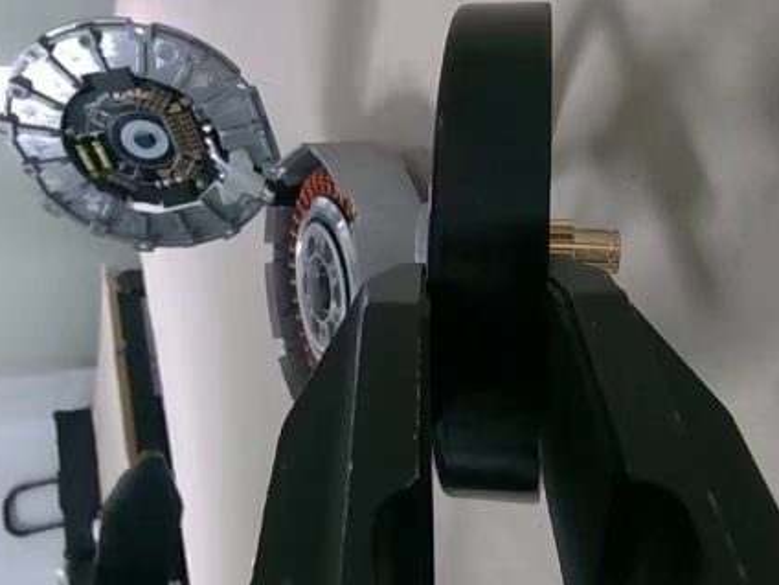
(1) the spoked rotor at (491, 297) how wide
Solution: Probably around 1.4 cm.
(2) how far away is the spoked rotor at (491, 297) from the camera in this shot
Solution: The spoked rotor at (491, 297) sits about 8.6 cm away.
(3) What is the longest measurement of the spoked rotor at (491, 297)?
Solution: Around 6.7 cm long.
